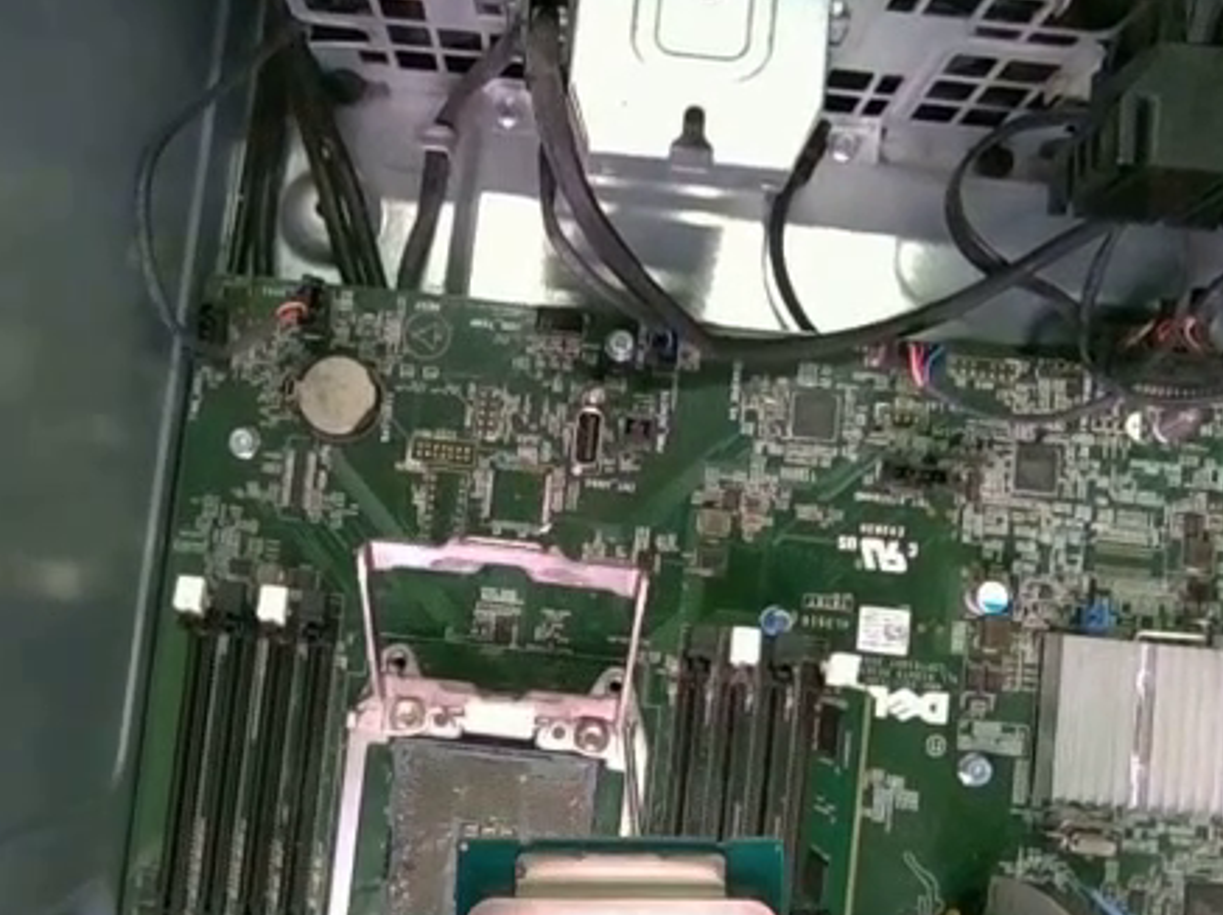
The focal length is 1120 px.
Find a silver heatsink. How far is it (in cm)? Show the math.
Location: (1134, 712)
Endpoints: (1130, 811), (1144, 641)
Apparent size = √((1144 − 1130)² + (811 − 641)²) = 171 px
Actual size ≈ 4.2 cm
Distance from the camera = focal length × actual size / apparent size = 1120 × 4.2 / 171 = 27.5 cm
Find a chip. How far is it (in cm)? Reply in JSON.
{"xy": [1204, 896], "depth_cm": 27.6}
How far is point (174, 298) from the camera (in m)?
0.279
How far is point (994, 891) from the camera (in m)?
0.253
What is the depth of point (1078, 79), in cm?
26.6
